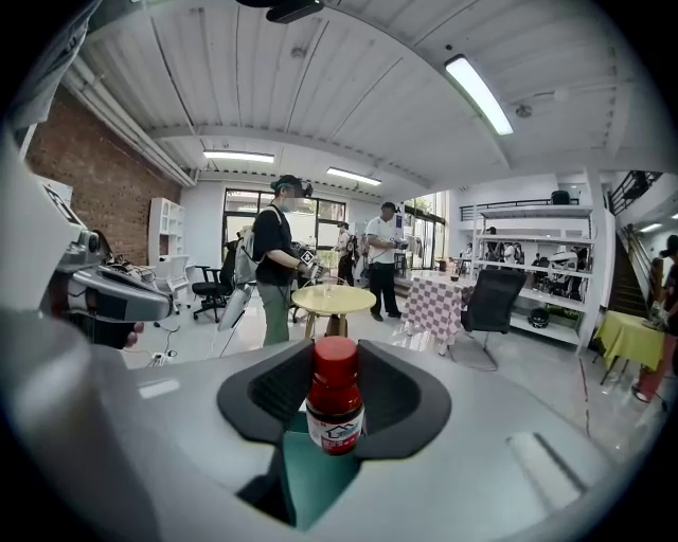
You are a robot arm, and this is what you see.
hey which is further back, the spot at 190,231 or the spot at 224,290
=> spot at 190,231
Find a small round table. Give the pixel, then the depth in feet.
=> 334,301, 3.3 ft
